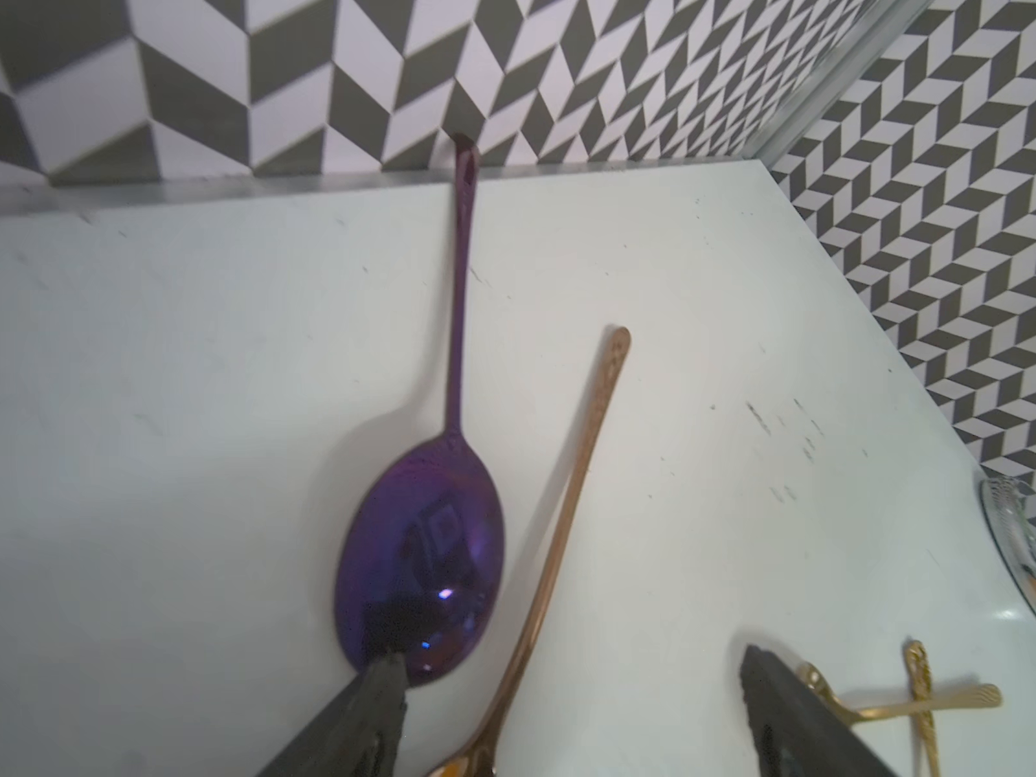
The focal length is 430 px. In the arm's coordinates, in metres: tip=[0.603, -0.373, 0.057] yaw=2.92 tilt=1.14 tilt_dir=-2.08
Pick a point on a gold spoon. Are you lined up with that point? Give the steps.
Gold spoon: pixel (478, 751)
Where the gripper would land if it went straight down: (492, 675)
Gap right in the picture ≈ -0.003 m
Gap up in the picture ≈ -0.016 m
Picture right, in the arm's axes = (cos(yaw), sin(yaw)) = (cos(2.92), sin(2.92)) = (-0.976, 0.220)
Picture up, in the arm's axes = (-sin(yaw), cos(yaw)) = (-0.220, -0.976)
Move = gap right * picture right + gap up * picture up = -0.003 * (-0.976, 0.220) + (-0.016) * (-0.220, -0.976) = (0.006, 0.015) m
New position = tip + move = (0.603, -0.373) + (0.006, 0.015) = (0.609, -0.358) m
Distance to move = sqrt(0.006^2 + 0.015^2) = 0.016 m
Lined up (within 0.02 m)? 0.016 < 0.02, so yes
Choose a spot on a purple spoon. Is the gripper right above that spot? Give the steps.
Purple spoon: pixel (421, 551)
Where the gripper would land if it went straight down: (492, 675)
Gap right in the picture ≈ -0.026 m
Gap up in the picture ≈ 0.024 m
Picture right, in the arm's axes = (cos(yaw), sin(yaw)) = (cos(2.92), sin(2.92)) = (-0.976, 0.220)
Picture up, in the arm's axes = (-sin(yaw), cos(yaw)) = (-0.220, -0.976)
Move = gap right * picture right + gap up * picture up = -0.026 * (-0.976, 0.220) + 0.024 * (-0.220, -0.976) = (0.020, -0.029) m
New position = tip + move = (0.603, -0.373) + (0.020, -0.029) = (0.623, -0.402) m
Distance to move = sqrt(0.020^2 + (-0.029)^2) = 0.035 m
Lined up (within 0.02 m)? 0.035 >= 0.02, so no
